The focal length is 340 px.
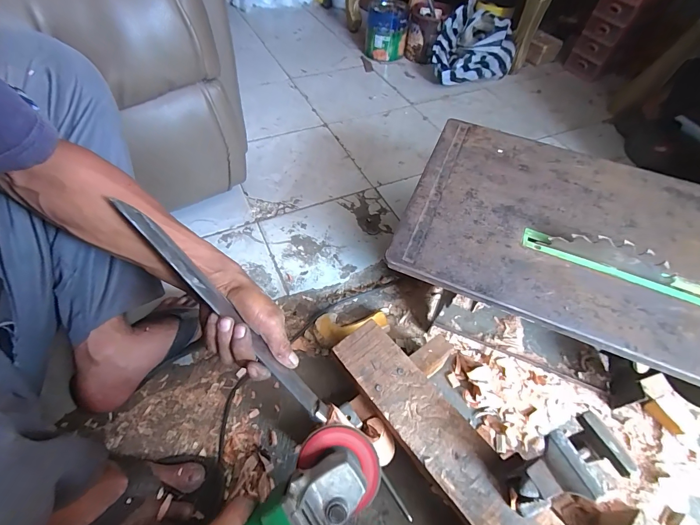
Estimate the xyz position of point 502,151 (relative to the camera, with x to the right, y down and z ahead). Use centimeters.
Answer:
(24.0, -17.5, 53.7)

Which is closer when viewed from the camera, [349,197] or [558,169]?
[558,169]

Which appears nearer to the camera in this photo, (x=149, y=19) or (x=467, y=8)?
(x=149, y=19)

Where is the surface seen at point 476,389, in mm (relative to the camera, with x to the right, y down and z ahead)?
(203, 203, 555)

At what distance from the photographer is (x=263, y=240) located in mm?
710

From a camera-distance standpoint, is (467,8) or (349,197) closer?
(349,197)

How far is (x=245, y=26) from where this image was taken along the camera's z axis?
51.70 inches

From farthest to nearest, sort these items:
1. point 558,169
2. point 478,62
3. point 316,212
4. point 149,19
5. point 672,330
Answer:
point 478,62 > point 316,212 > point 558,169 > point 149,19 > point 672,330

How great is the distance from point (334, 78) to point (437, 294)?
86.3cm

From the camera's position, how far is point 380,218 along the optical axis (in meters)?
0.770

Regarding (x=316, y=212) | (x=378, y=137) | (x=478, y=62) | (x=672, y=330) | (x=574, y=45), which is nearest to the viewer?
(x=672, y=330)

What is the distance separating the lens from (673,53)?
929mm

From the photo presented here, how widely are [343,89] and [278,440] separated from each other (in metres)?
1.017

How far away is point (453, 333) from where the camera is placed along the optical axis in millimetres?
613

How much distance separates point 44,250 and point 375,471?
461mm

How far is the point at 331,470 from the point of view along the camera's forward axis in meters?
0.323

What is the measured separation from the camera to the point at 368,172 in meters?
0.858

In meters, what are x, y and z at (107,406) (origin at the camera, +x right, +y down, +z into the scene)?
(-0.348, 0.206, 0.483)

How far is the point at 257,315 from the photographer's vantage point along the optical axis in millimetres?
372

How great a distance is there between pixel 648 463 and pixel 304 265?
623mm

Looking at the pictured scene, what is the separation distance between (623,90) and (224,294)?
1392 millimetres

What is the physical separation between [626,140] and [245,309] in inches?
47.07

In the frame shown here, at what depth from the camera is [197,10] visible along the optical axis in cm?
47.9
